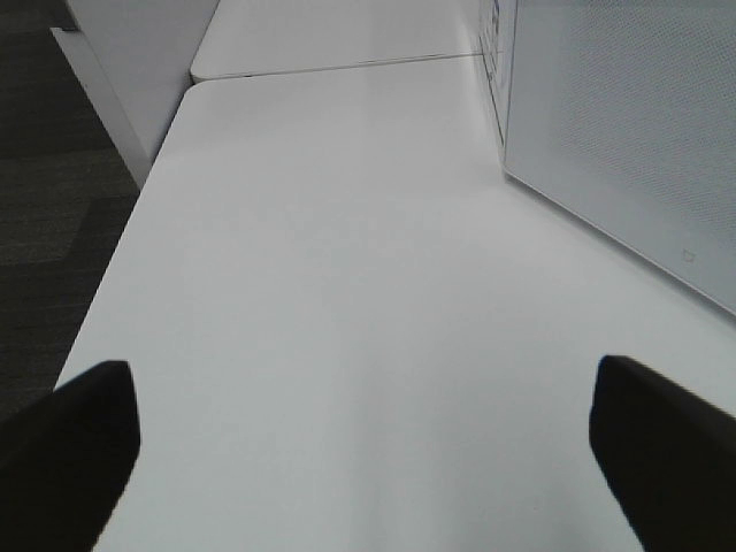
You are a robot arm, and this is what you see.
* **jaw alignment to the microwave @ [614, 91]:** Right by 16.1 centimetres, up by 3.9 centimetres
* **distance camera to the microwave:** 36.1 centimetres
